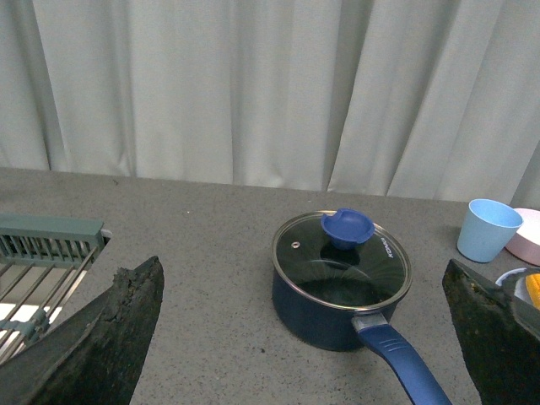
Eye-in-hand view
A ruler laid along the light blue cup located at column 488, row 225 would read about 104 mm.
